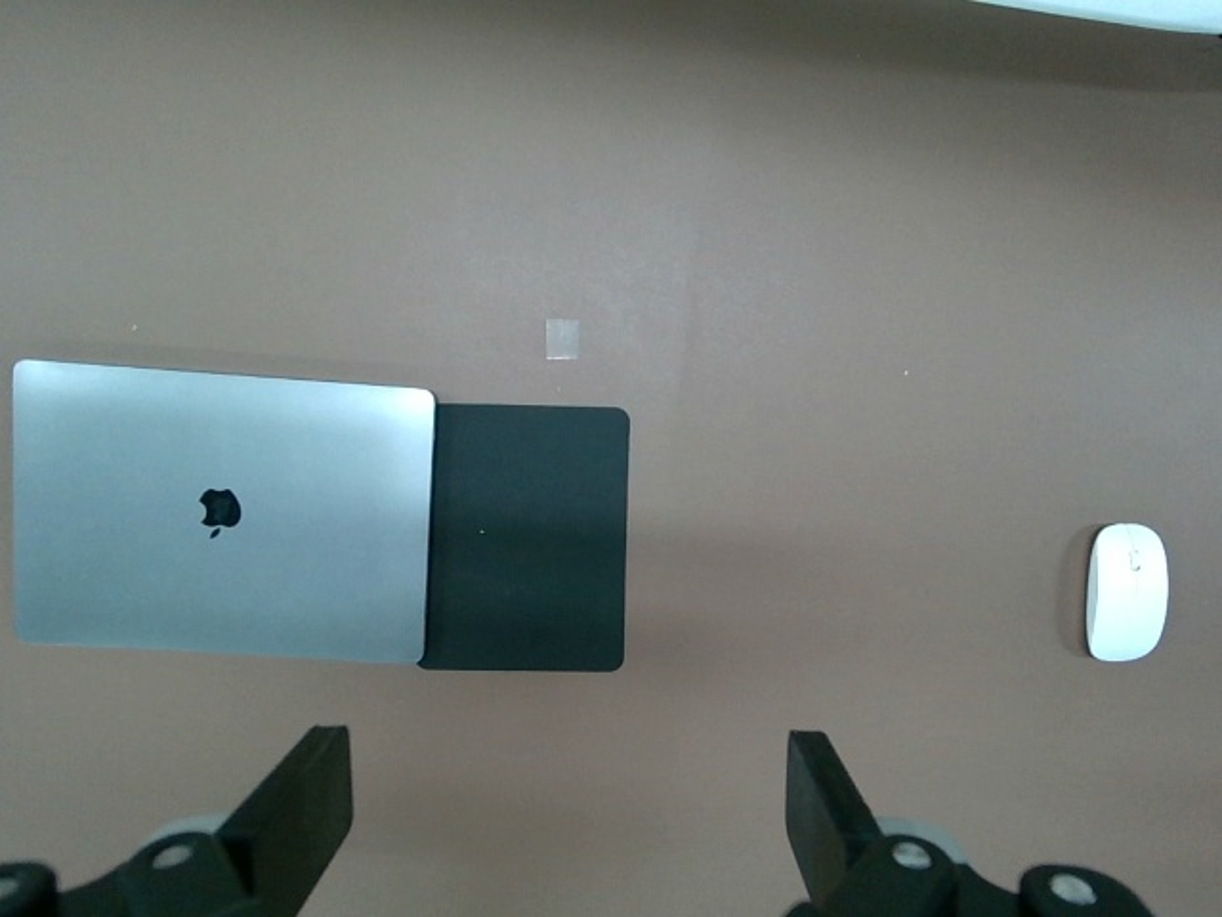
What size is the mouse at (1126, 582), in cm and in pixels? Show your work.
Actual span ~ 11.1 cm
Edges: (1126, 524), (1126, 661)
Apparent span = 661 - 524 = 137 px
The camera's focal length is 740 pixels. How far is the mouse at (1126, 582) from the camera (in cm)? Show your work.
Depth = focal length * actual span / apparent span = 740 * 11.1 / 137 = 60.0 cm
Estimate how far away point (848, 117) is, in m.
0.552
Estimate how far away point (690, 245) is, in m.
0.556
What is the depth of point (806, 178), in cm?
55.5
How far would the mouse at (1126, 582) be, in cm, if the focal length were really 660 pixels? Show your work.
Depth = focal length * actual span / apparent span = 660 * 11.1 / 137 = 53.5 cm
